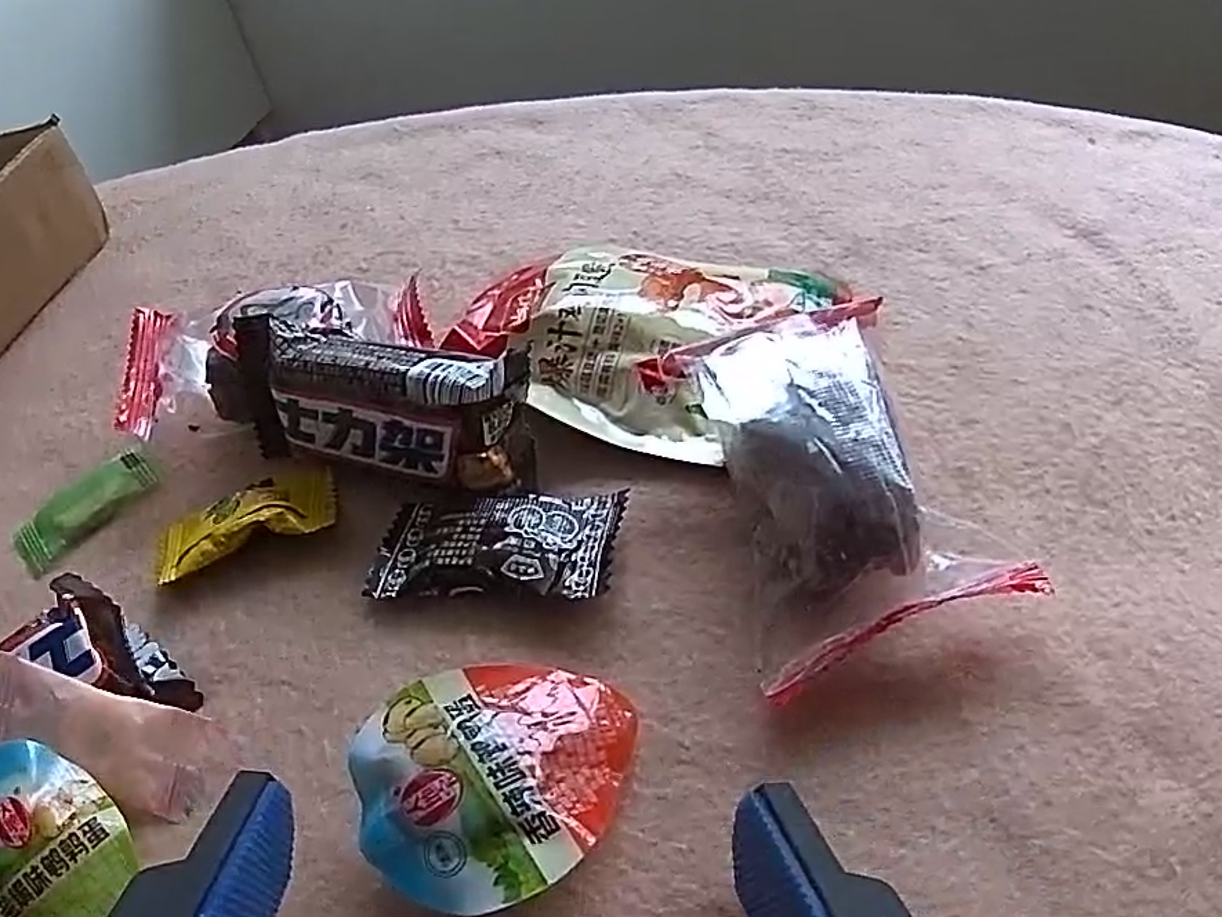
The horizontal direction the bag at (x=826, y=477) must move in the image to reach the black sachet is left.
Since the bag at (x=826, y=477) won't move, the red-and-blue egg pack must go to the right in the image to meet it.
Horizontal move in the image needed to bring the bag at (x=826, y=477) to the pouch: left.
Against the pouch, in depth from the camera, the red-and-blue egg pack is closer.
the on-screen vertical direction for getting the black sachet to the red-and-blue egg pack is down
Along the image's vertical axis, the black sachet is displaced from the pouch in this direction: down.
